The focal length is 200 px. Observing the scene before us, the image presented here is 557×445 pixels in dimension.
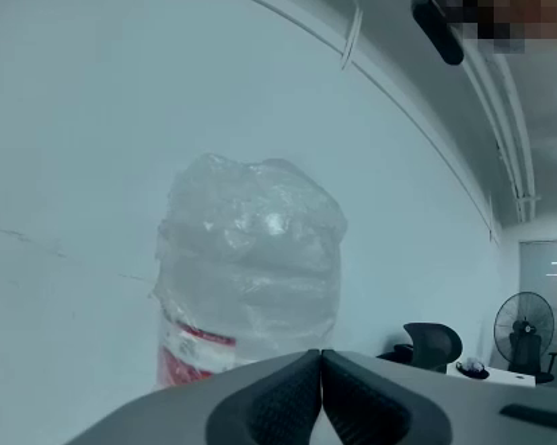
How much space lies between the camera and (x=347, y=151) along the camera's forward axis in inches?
24.37

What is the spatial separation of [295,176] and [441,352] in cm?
79.7

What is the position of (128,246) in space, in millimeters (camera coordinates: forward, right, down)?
(340, -276, 36)

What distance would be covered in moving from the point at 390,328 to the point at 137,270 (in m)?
0.770

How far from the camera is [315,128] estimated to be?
1.884 feet

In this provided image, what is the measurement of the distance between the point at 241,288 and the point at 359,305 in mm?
508

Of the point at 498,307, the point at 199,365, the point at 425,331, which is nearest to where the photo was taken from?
the point at 199,365

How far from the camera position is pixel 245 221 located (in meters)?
0.182

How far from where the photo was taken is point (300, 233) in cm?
19.8

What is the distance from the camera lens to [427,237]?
0.788 metres

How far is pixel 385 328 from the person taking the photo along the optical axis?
58.3 cm

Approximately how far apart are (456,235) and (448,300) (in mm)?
430

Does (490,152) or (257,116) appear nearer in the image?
(257,116)

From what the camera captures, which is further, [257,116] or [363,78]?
[363,78]

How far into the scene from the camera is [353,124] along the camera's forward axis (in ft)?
2.144

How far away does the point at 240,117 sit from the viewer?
18.82 inches

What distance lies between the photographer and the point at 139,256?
345 mm

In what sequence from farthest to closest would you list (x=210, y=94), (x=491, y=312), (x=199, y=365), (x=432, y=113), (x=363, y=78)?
(x=491, y=312) > (x=432, y=113) > (x=363, y=78) > (x=210, y=94) > (x=199, y=365)

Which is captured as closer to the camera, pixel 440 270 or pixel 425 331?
pixel 425 331

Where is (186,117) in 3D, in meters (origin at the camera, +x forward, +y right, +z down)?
(0.423, -0.205, -0.230)

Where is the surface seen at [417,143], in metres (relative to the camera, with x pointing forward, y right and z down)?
(0.877, 0.694, -0.438)

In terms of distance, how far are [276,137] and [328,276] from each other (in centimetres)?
41.0

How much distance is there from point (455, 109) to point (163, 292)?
94.20 inches
